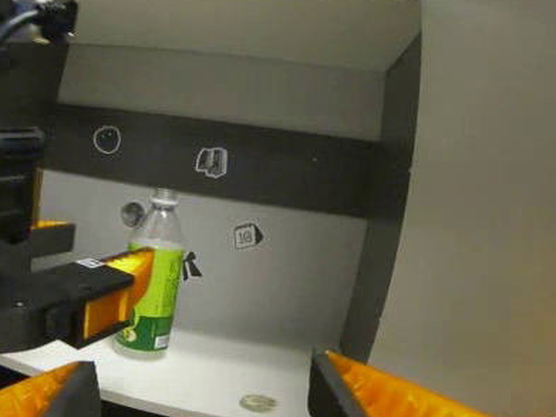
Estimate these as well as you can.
Query: What is the depth value of the spot at pixel (533, 41)? Measure in millimetres.
Result: 179 mm
Query: Depth check: is the spot at pixel (378, 278) in front of the small round disc located at (258, 403) from the camera's point of view? (Y/N)
Result: N
Query: Has the spot at pixel (87, 93) got more than 1000 mm of space between it and the camera? (Y/N)
Result: N
Query: Can you tell how far the spot at pixel (491, 161) is from the camera? Measure in millimetres.
Result: 227 mm
Query: please estimate depth for the spot at pixel (208, 288)
Measure in millimetres.
Result: 586 mm
Query: does the spot at pixel (356, 295) sit further than 1000 mm away from the lens
(Y/N)
Result: N
Query: If you stretched a string from the spot at pixel (491, 161) straight to the small round disc located at (258, 403), how long would it be? Measure in millimetres.
Result: 315 mm
